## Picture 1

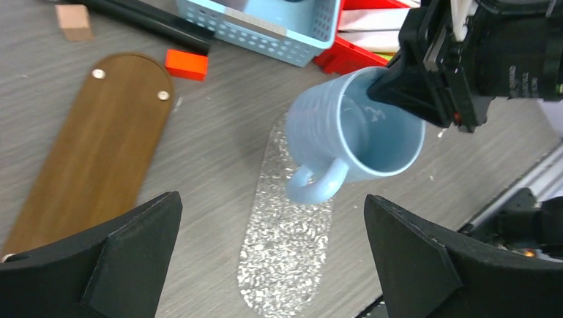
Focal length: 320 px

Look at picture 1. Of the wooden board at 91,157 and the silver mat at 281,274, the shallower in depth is the wooden board.
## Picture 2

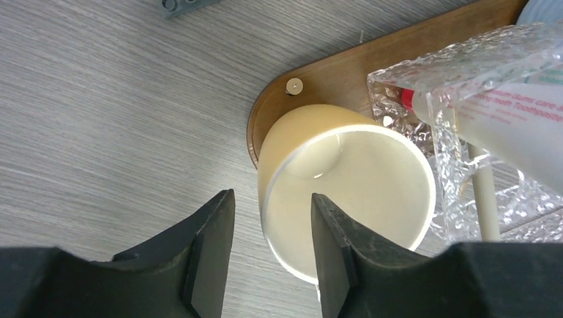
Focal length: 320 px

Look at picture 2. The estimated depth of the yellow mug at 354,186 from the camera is 8.1 inches.
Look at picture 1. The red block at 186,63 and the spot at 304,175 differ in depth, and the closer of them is the spot at 304,175.
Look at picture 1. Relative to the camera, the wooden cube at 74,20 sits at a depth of 14.4 inches.
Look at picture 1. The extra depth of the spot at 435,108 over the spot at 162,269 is 4.5 inches.
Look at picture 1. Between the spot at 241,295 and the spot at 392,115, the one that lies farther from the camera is the spot at 241,295.
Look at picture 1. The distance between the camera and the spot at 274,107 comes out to 18.3 inches.
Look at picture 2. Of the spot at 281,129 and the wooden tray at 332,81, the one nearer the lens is the spot at 281,129.
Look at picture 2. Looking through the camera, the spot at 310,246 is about 6.6 inches away.
